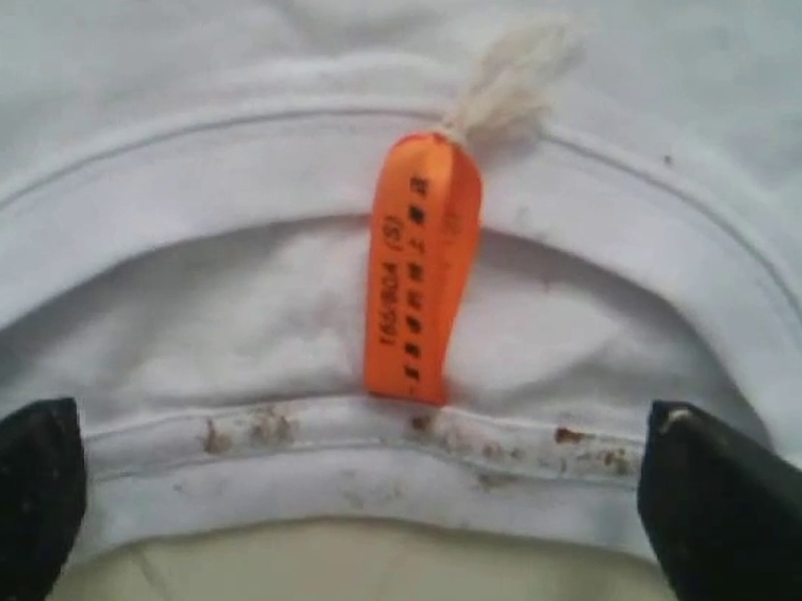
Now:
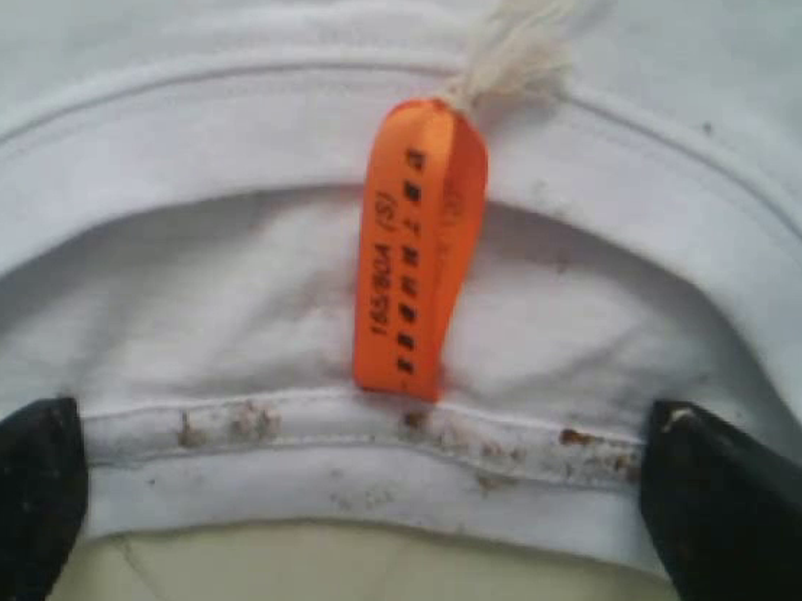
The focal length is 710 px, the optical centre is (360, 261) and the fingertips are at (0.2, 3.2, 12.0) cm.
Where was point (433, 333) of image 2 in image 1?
[437, 342]
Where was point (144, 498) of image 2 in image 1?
[170, 504]
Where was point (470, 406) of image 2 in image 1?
[472, 410]
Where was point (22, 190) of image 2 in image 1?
[61, 226]
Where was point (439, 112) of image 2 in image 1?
[439, 144]
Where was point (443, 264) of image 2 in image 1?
[445, 279]
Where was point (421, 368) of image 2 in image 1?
[427, 374]
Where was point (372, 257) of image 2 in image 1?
[381, 274]
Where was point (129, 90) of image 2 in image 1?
[157, 137]
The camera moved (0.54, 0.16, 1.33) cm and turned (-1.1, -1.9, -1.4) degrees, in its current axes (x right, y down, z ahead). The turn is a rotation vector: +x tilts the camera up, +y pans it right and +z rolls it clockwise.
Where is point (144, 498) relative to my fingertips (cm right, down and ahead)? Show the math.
Same point in image 1: (170, 504)
Lens distortion: small
Without the rotation = (170, 504) rotated by (1.1, 1.9, 1.4) degrees = (191, 483)
Disparity in x = 191 - 144 = 47 px
Pixels from centre = 191 - 360 = -169 px
Depth = (focal length · move right - pixels from centre · move ahead) / disparity = (710 · 0.54 - (-169) · 1.33) / 47 = (383.4 - (-224.77)) / 47 = 608.17 / 47 = 12.9 cm
Right of the camera = (x - centre x) · depth / focal length = (144 - 360) · 12.9 / 710 = -3.9 cm
Down from the camera = (y - centre y) · depth / focal length = (498 - 261) · 12.9 / 710 = 4.3 cm
Offset = (right, down, depth) - fingertips = (-3.9, 4.3, 12.9) - (0.2, 3.2, 12.0) = (-4.1, 1.1, 0.9) cm
Would closing now pinch that exact spot? maybe
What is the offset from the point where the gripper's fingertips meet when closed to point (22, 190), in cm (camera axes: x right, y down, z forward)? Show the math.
Same point in image 1: (61, 226)
Lens distortion: small
Without the rotation = (61, 226) rotated by (1.1, 1.9, 1.4) degrees = (89, 206)
Disparity in x = 89 - 22 = 67 px
Pixels from centre = 89 - 360 = -271 px
Depth = (focal length · move right - pixels from centre · move ahead) / disparity = (710 · 0.54 - (-271) · 1.33) / 67 = (383.4 - (-360.43)) / 67 = 743.83 / 67 = 11.1 cm
Right of the camera = (x - centre x) · depth / focal length = (22 - 360) · 11.1 / 710 = -5.3 cm
Down from the camera = (y - centre y) · depth / focal length = (190 - 261) · 11.1 / 710 = -1.1 cm
Offset = (right, down, depth) - fingertips = (-5.3, -1.1, 11.1) - (0.2, 3.2, 12.0) = (-5.5, -4.3, -0.9) cm
Would closing now pinch that exact spot? no
